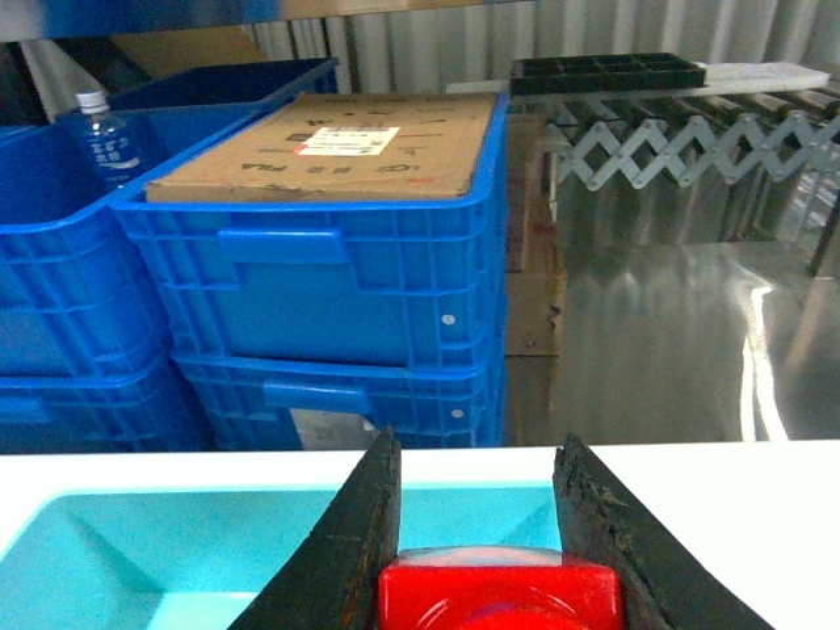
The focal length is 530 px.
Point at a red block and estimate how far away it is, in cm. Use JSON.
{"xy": [499, 592], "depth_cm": 6.9}
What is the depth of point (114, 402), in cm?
50.5
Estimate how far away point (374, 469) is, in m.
0.09
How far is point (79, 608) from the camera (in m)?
0.33
